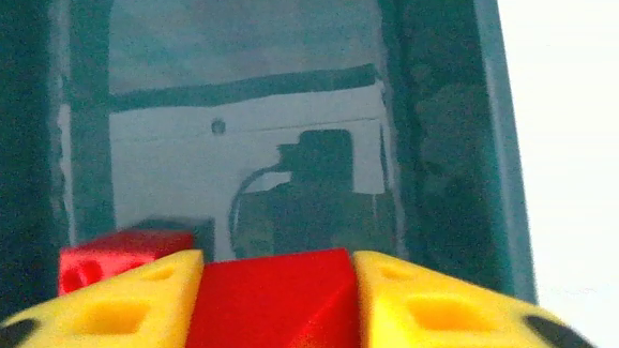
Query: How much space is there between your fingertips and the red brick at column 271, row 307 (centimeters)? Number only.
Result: 1.5
